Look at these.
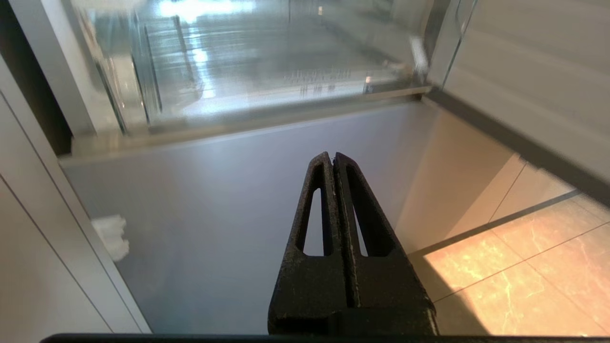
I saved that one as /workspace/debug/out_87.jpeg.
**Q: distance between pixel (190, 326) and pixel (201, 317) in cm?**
Just about 3.1cm.

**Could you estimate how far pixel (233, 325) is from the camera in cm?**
Pixel (233, 325) sits about 77.0cm away.

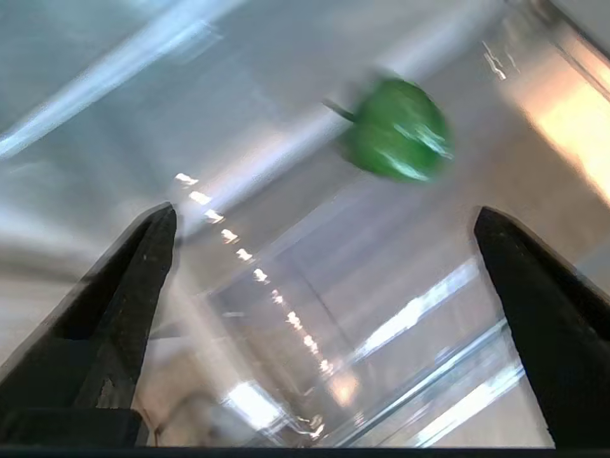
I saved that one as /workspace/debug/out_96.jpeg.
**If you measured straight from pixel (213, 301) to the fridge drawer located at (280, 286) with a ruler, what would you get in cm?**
It's about 6.6cm.

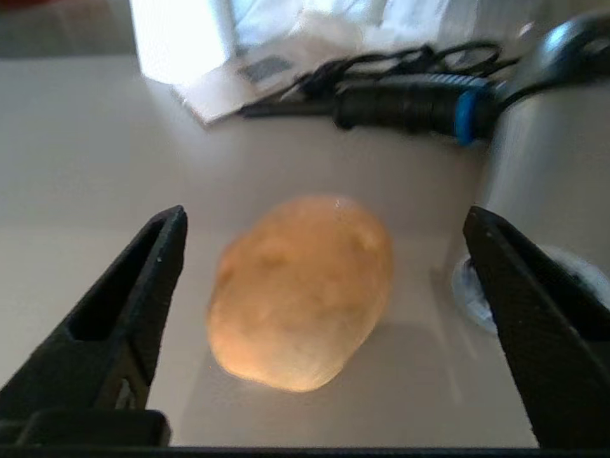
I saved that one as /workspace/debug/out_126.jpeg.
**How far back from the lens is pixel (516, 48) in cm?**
I'd say 30.5cm.

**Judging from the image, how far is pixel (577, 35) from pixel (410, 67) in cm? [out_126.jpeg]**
Around 10.6cm, point to point.

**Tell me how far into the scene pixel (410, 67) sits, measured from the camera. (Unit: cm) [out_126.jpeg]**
About 28.5cm.

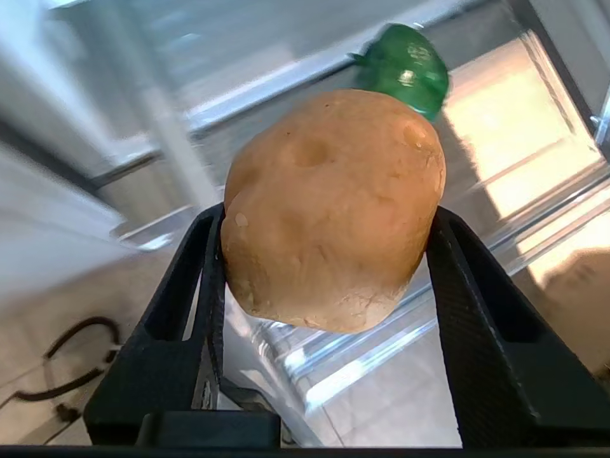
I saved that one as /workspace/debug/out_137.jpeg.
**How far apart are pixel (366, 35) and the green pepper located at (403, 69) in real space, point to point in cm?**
~12.4cm

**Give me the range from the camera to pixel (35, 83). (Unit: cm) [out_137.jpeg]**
About 27.4cm from the camera.

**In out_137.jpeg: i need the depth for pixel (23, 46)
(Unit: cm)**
Depth: 24.3cm.

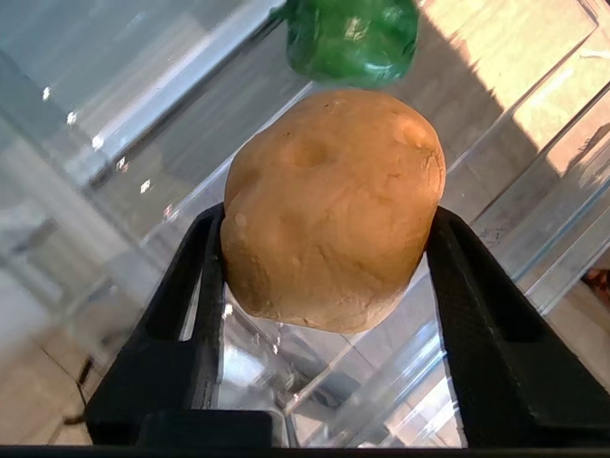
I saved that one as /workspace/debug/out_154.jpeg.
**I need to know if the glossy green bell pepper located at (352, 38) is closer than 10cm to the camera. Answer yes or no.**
no

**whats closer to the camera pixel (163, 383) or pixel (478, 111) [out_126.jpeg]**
Pixel (163, 383) sits closer.

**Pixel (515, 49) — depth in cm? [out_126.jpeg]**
Around 30.5cm.

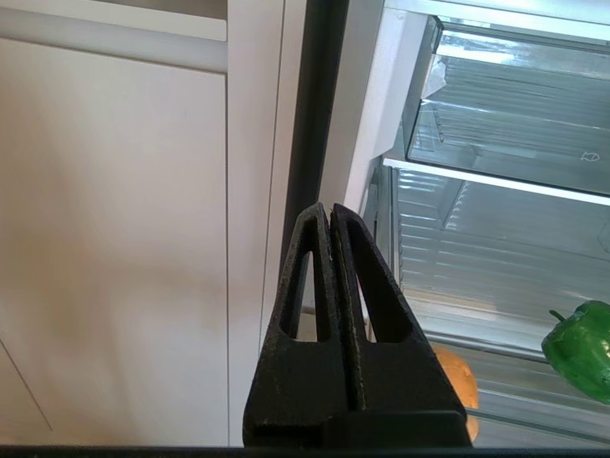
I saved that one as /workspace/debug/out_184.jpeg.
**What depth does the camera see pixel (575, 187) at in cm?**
Looks like 43.8cm.

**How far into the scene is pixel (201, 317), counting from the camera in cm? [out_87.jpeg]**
Pixel (201, 317) sits about 69.5cm away.

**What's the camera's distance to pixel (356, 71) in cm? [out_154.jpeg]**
It's roughly 27.8cm from the lens.

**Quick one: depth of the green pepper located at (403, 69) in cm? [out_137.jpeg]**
Roughly 36.6cm.

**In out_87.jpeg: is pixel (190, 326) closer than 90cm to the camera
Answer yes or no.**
yes

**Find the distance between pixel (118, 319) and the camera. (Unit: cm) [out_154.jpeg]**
26.4cm from the camera.

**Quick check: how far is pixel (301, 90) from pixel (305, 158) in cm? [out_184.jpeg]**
Approximately 7.5cm.

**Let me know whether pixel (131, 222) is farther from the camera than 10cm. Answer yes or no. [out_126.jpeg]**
yes

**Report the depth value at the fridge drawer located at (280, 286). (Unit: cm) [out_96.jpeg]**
Looks like 40.0cm.

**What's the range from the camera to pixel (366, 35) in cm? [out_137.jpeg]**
The depth is 46.3cm.

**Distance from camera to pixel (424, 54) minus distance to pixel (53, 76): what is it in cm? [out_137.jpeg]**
Just about 9.3cm.

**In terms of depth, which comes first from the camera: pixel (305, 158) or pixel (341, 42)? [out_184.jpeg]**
That's pixel (341, 42).

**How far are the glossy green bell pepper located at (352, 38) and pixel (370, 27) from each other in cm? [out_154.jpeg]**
Roughly 1.3cm in a straight line.

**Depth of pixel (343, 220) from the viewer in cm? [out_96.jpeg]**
Depth: 41.0cm.

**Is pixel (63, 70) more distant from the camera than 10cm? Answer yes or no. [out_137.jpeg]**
yes

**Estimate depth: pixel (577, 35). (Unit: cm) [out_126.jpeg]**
About 19.7cm from the camera.

